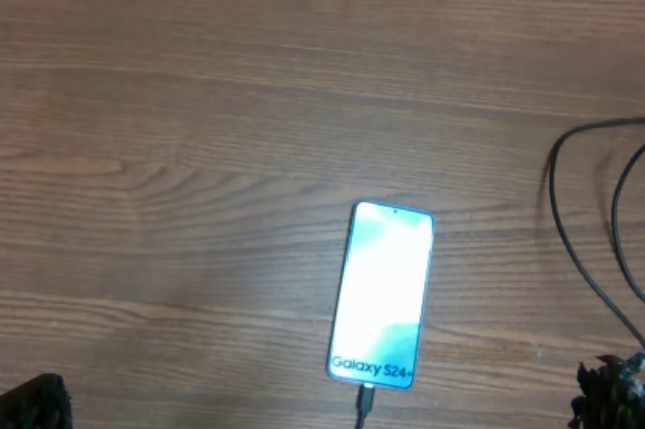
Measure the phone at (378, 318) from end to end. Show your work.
True size ≈ 15.6 cm
Edge pixels: (368, 383), (396, 207)
Apparent size = √((396 - 368)² + (383 - 207)²) = 178 px
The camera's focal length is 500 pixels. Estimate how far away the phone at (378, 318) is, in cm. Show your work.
Distance from the camera = focal length · true size / apparent size = 500 · 15.6 / 178 = 43.8 cm
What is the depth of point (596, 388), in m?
0.09
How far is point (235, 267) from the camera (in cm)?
44.1
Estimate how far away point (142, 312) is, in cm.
42.6
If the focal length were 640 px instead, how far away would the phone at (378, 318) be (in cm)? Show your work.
Distance from the camera = focal length · true size / apparent size = 640 · 15.6 / 178 = 56.1 cm
